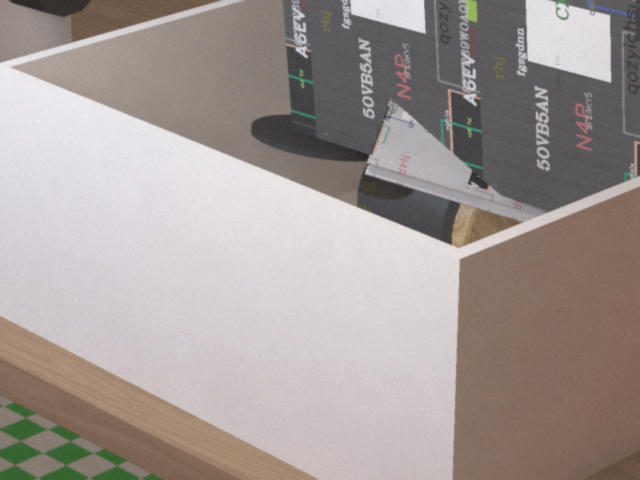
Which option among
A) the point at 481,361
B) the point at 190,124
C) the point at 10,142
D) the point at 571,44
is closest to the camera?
the point at 481,361

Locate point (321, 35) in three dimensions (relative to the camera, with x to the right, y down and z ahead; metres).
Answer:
(0.001, -0.131, 1.592)

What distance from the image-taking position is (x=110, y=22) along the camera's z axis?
2154mm

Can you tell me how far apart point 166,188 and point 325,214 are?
13.4cm

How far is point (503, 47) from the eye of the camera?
148.9cm

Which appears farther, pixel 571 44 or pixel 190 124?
pixel 190 124

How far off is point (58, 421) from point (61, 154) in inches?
6.48

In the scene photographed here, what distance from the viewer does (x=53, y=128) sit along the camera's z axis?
1.509 metres

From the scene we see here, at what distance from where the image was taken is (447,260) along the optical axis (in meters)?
1.286

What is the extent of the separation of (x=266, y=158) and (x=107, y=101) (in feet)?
0.523

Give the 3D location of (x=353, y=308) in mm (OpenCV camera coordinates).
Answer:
(18, 37, 1351)

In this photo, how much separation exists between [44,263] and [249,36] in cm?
23.3

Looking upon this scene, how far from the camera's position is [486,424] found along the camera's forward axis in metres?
1.337

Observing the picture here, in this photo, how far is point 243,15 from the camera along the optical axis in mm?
1671

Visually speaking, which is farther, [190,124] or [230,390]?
[190,124]

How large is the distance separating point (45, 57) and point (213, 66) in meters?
0.146

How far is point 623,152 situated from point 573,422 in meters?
0.169

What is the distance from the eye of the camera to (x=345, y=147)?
1.625 metres

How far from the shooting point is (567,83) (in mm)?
1465

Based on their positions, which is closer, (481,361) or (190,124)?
(481,361)

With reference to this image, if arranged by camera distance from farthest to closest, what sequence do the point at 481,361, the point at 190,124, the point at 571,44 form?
1. the point at 190,124
2. the point at 571,44
3. the point at 481,361

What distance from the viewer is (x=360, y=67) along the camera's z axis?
1579mm

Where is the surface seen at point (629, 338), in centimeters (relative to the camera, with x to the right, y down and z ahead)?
(17.5, 5.6, 140.8)
